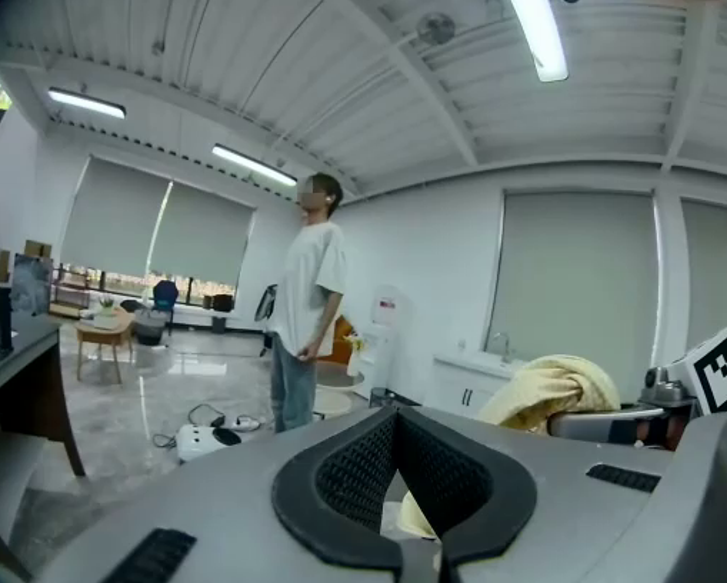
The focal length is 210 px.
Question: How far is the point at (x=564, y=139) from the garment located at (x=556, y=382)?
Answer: 2.51 m.

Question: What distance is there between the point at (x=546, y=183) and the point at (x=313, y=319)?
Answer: 2.41 m.

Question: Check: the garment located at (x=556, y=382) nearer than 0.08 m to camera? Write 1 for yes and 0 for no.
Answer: 0

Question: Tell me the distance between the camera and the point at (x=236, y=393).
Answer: 1.82 m.

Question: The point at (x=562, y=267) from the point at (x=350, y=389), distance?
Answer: 2.10 m.

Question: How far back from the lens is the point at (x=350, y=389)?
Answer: 1.51 m.

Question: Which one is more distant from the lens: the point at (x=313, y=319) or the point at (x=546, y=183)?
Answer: The point at (x=546, y=183).

